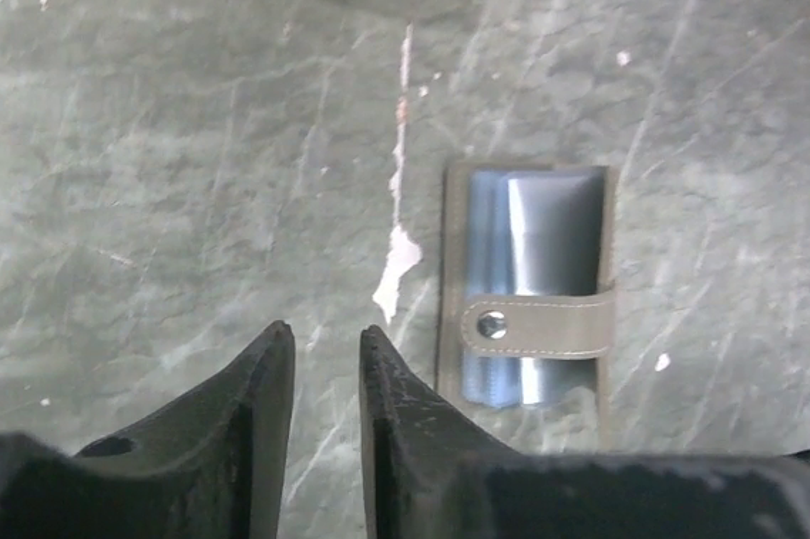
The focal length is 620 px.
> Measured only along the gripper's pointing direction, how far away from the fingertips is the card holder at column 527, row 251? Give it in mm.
87 mm.
